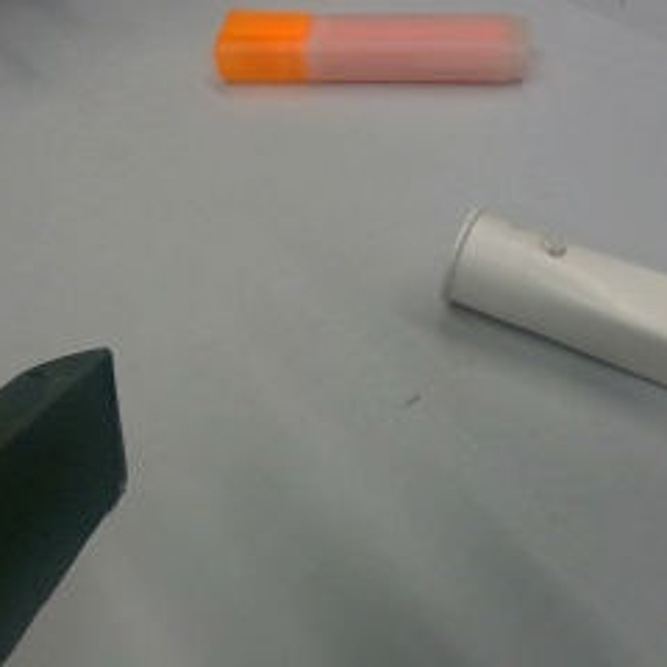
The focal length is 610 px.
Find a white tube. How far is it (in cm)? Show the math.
Location: (632, 309)
Opposite edges: (631, 371), (663, 273)
Apparent span = sqrt((663 - 631)**2 + (371 - 273)**2) = 103 px
True span ~ 2.4 cm
Depth = focal length * true span / apparent span = 610 * 2.4 / 103 = 14.2 cm
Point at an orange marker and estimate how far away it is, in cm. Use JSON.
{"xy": [373, 45], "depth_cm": 21.6}
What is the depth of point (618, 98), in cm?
21.0
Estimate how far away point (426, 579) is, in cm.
13.1
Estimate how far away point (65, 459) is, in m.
0.075
